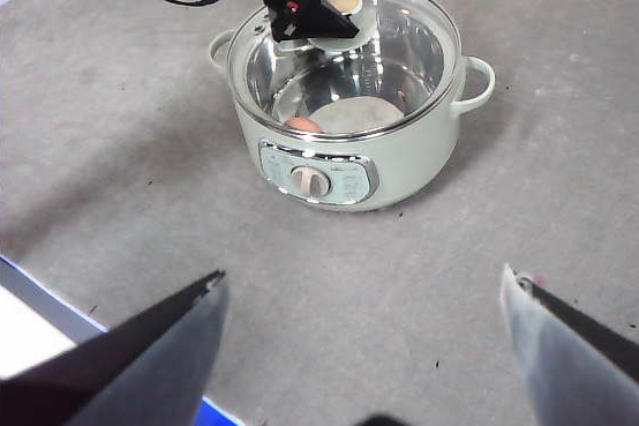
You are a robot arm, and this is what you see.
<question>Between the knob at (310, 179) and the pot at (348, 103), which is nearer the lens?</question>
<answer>knob</answer>
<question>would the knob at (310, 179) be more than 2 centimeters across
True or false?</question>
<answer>true</answer>
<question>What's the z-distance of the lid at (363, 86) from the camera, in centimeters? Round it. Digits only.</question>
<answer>64</answer>
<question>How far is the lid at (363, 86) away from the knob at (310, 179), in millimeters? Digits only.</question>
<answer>194</answer>
